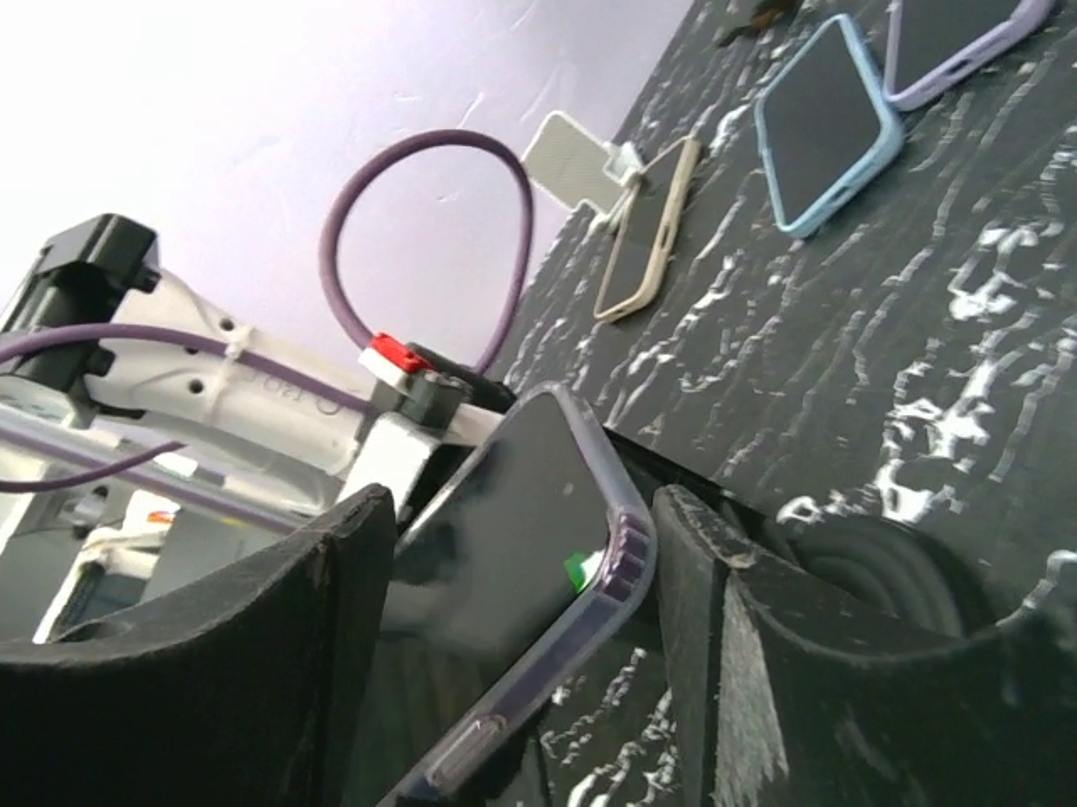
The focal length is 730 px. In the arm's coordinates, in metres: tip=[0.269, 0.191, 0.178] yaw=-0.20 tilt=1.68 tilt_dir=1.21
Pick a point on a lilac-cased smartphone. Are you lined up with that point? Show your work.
Lilac-cased smartphone: at (569, 606)
Going straight down, the gripper lands at: (1012, 715)
Gap right in the picture ≈ -0.008 m
Gap up in the picture ≈ -0.015 m, ignoring height (the point only appears above the landing spot because of the viewpoint)
Picture right, in the arm's axes = (cos(yaw), sin(yaw)) = (cos(-0.20), sin(-0.20)) = (0.980, -0.199)
Picture up, in the arm's axes = (-sin(yaw), cos(yaw)) = (0.199, 0.980)
Move = gap right * picture right + gap up * picture up = -0.008 * (0.980, -0.199) + (-0.015) * (0.199, 0.980) = (-0.011, -0.013) m
New position = tip + move = (0.269, 0.191) + (-0.011, -0.013) = (0.258, 0.178) m
Length of the move = sqrt((-0.011)^2 + (-0.013)^2) = 0.017 m
Lined up (within 0.02 m)? 0.017 < 0.02, so yes
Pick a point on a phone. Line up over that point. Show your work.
Phone: at (827, 118)
Going straight down, the gripper lands at: (1012, 715)
Gap right in the picture ≈ 0.073 m, ignoring height (the point only appears left of the landing spot because of the viewpoint)
Gap up in the picture ≈ 0.310 m
Picture right, in the arm's axes = (cos(yaw), sin(yaw)) = (cos(-0.20), sin(-0.20)) = (0.980, -0.199)
Picture up, in the arm's axes = (-sin(yaw), cos(yaw)) = (0.199, 0.980)
Move = gap right * picture right + gap up * picture up = 0.073 * (0.980, -0.199) + 0.310 * (0.199, 0.980) = (0.133, 0.289) m
New position = tip + move = (0.269, 0.191) + (0.133, 0.289) = (0.402, 0.480) m
Length of the move = sqrt(0.133^2 + 0.289^2) = 0.318 m
Already lined up (within 0.02 m)? 0.318 >= 0.02, so no
